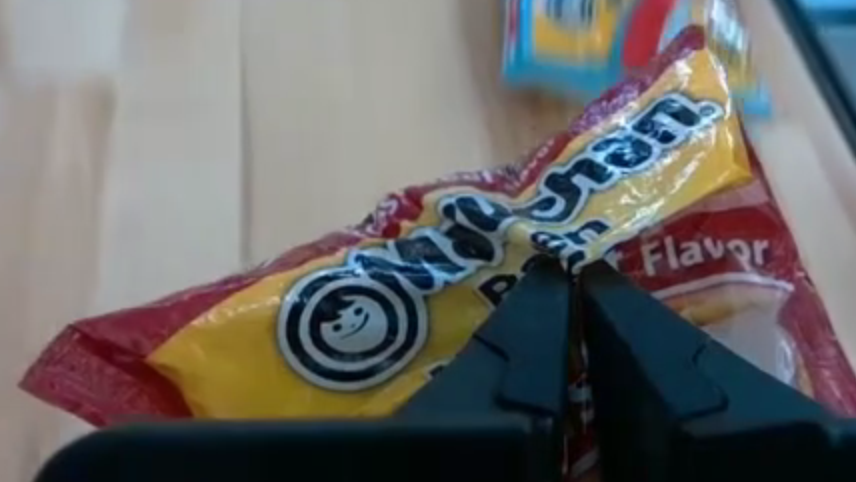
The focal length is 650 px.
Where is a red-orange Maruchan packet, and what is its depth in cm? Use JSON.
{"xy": [315, 337], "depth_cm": 10.7}
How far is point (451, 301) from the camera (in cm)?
11.0
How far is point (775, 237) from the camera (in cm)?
11.4
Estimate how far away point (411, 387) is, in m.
0.109
